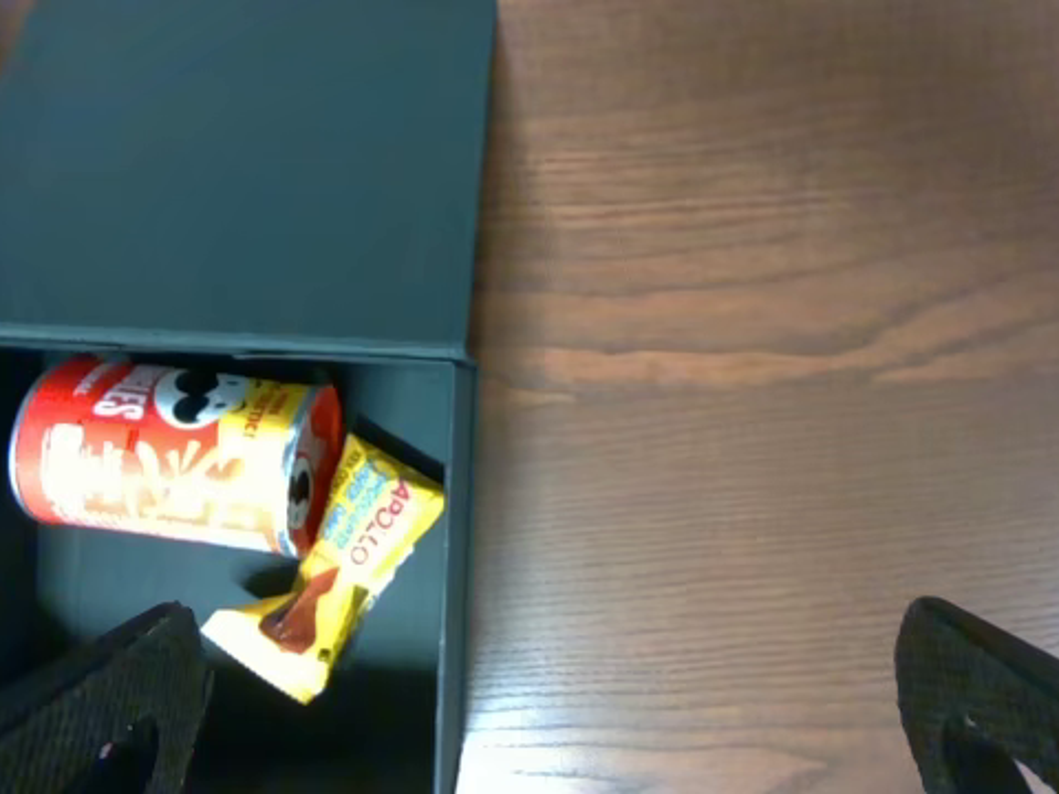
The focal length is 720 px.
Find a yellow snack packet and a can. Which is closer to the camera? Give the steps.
Yellow snack packet: at (283, 636), depth ≈ 29.7 cm
Can: at (175, 453), depth ≈ 25.5 cm
Comparison: 25.5 < 29.7
Answer: can
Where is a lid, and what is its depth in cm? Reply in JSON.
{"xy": [208, 197], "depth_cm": 26.9}
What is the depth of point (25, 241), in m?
0.257
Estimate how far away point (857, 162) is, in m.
0.329
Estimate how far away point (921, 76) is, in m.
0.329
